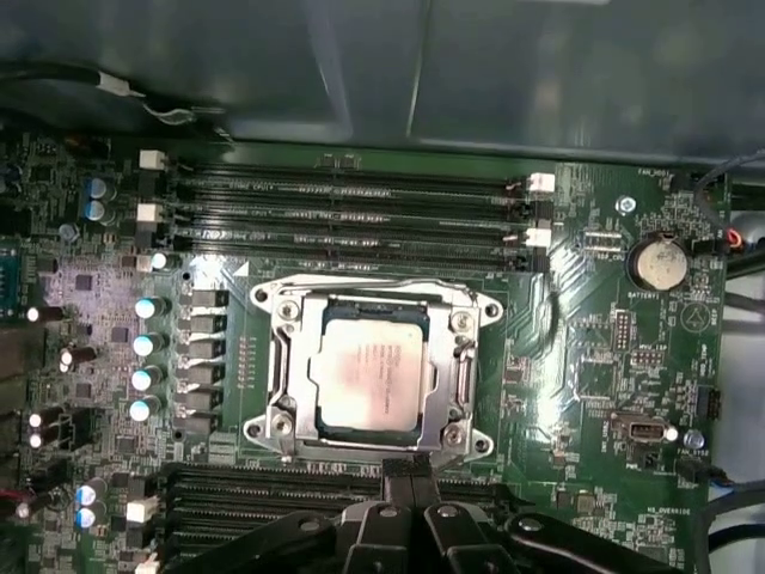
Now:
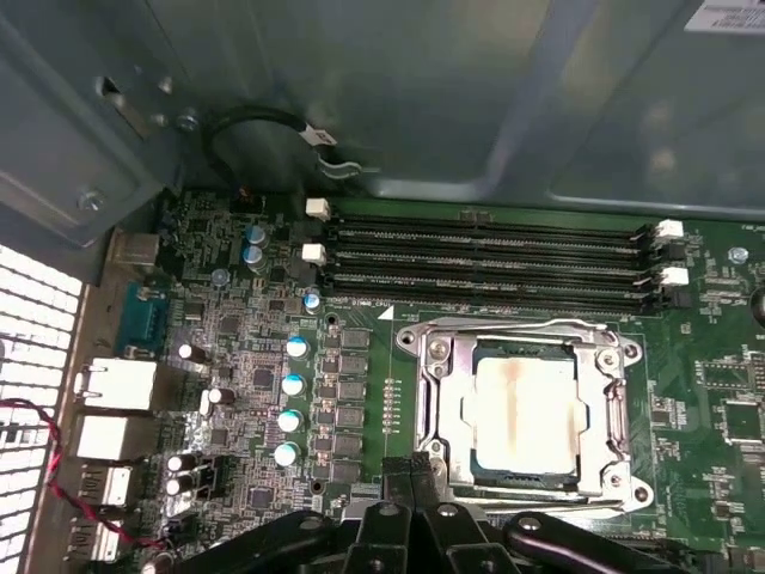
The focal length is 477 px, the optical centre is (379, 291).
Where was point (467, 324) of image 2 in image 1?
[322, 283]
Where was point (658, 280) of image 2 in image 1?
[521, 240]
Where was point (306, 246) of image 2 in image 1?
[140, 207]
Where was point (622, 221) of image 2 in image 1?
[501, 166]
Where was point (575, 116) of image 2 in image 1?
[392, 73]
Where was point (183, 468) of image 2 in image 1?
[44, 423]
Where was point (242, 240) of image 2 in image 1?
[86, 192]
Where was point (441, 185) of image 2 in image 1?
[297, 127]
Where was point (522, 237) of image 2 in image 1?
[388, 185]
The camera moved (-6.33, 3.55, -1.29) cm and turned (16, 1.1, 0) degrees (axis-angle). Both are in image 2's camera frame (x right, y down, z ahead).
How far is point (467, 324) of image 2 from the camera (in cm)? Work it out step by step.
In image 1: (322, 283)
Lens distortion: small
With the camera's turn undone = (322, 283) rotated by (-16, -1.1, 0) degrees = (310, 419)
Disparity in x = 310 − 467 = -157 px
Pixels from centre = 310 − 379 = -69 px
Depth = (focal length × move right − pixels from centre × move ahead) ÷ disparity = (477 × (-6.33) − (-69) × (-1.29)) ÷ (-157) = (-3019.41 − 89.01) ÷ (-157) = -3108.42 ÷ (-157) = 19.8 cm
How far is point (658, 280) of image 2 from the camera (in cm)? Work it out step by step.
In image 1: (521, 240)
Lens distortion: small
With the camera's turn undone = (521, 240) rotated by (-16, -1.1, 0) degrees = (512, 374)
Disparity in x = 512 − 658 = -146 px
Pixels from centre = 512 − 379 = 133 px
Depth = (focal length × move right − pixels from centre × move ahead) ÷ disparity = (477 × (-6.33) − 133 × (-1.29)) ÷ (-146) = (-3019.41 − (-171.57)) ÷ (-146) = -2847.84 ÷ (-146) = 19.5 cm
